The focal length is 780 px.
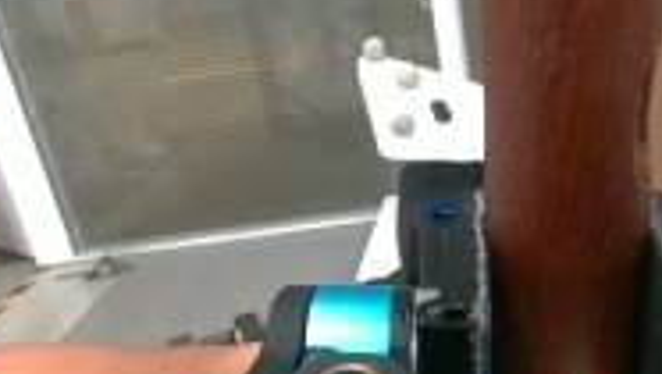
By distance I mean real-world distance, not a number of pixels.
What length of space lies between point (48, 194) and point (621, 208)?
3367 mm

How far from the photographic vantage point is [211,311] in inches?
102.48

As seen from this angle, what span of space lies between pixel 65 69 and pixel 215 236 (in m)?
0.815

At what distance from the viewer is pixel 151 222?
324.3cm

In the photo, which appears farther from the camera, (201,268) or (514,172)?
(201,268)

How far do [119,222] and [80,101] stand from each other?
492 mm

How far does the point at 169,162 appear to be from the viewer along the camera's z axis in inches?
123.71

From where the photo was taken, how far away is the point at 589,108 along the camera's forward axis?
82 mm

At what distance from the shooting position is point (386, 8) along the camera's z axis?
278.2 centimetres

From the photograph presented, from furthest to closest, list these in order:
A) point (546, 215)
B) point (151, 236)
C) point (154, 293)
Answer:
point (151, 236) > point (154, 293) > point (546, 215)

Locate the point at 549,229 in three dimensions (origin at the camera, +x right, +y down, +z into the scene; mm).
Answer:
(25, 5, 86)

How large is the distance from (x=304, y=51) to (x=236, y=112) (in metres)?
0.352

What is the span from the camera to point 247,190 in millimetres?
3119

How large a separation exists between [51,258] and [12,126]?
0.548 m

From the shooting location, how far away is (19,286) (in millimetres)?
3173

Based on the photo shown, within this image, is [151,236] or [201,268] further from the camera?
[151,236]

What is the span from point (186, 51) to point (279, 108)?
382 millimetres

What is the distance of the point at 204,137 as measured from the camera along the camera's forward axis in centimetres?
307.7

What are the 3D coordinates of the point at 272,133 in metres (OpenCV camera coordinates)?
(-0.206, -0.197, 3.021)

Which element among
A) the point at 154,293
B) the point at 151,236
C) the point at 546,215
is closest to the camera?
the point at 546,215

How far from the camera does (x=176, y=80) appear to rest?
3.021 meters

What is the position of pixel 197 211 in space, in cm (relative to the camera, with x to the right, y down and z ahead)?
(-50.6, 10.3, 319.0)

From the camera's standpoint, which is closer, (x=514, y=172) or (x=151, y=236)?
(x=514, y=172)
